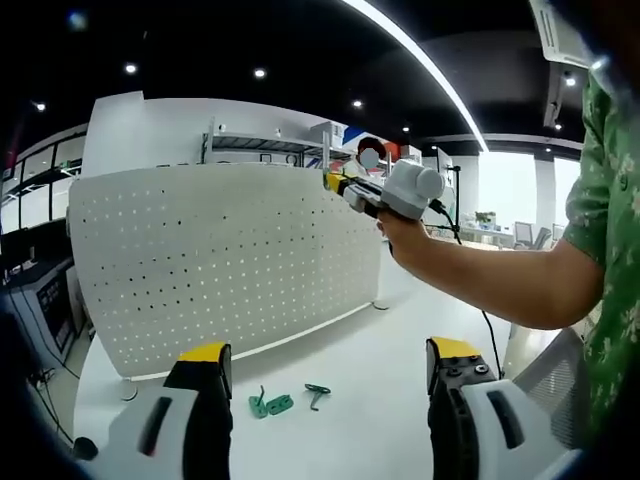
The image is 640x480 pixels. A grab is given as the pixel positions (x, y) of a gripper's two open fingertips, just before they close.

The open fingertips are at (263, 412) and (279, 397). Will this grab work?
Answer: No

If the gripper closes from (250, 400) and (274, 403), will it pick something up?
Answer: Yes

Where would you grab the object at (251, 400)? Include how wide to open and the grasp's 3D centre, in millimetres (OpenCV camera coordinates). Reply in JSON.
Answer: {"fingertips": [[244, 397], [279, 394]], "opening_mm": 59, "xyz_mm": [-103, 245, 267]}

